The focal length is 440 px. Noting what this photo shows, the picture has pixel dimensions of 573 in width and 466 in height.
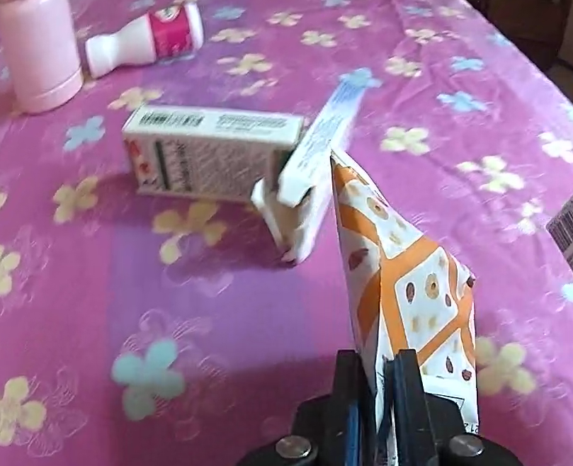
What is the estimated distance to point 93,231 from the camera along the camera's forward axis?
0.25m

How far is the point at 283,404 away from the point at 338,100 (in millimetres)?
181

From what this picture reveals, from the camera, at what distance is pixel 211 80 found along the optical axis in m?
0.36

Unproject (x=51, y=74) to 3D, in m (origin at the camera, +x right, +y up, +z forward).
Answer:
(-0.208, 0.135, 0.319)

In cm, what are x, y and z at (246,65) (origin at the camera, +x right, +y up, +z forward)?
(-4.2, 15.4, 38.2)

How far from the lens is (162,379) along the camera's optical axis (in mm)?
195

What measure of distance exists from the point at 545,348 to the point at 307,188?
157mm

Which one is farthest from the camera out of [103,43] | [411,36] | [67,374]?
[411,36]

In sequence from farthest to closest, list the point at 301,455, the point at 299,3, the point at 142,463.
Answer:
the point at 299,3
the point at 142,463
the point at 301,455

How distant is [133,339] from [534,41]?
159.2 cm

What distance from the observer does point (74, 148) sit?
0.30 m

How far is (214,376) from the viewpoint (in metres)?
0.20

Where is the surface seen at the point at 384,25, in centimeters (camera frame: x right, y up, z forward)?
(10.7, 24.8, 46.6)

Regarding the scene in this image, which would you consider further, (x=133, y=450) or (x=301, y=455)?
(x=133, y=450)

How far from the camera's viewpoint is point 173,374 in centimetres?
19.7

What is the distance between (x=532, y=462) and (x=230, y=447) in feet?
0.47

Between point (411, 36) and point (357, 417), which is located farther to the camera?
point (411, 36)

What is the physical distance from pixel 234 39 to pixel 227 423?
372mm

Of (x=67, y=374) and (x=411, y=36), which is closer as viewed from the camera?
(x=67, y=374)

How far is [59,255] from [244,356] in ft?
0.44

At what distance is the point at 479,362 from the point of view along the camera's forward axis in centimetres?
19.9

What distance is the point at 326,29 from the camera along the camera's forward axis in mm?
445

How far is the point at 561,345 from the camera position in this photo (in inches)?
7.99
